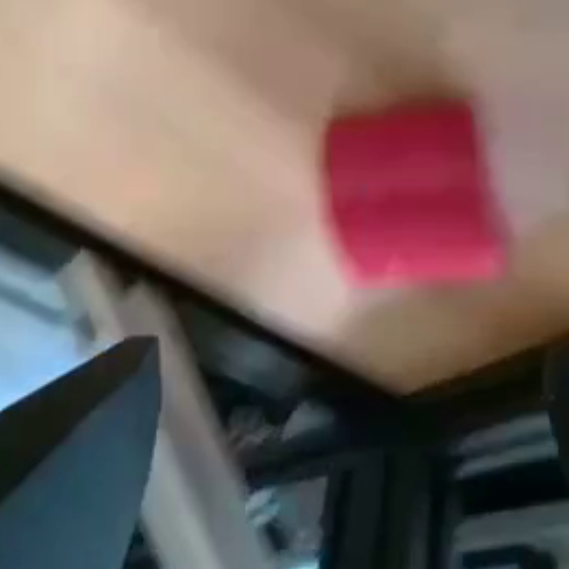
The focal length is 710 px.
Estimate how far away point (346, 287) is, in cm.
18.3
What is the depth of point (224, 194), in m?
0.163
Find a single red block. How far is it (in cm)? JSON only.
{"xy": [411, 190], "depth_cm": 12.9}
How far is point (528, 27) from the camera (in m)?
0.114
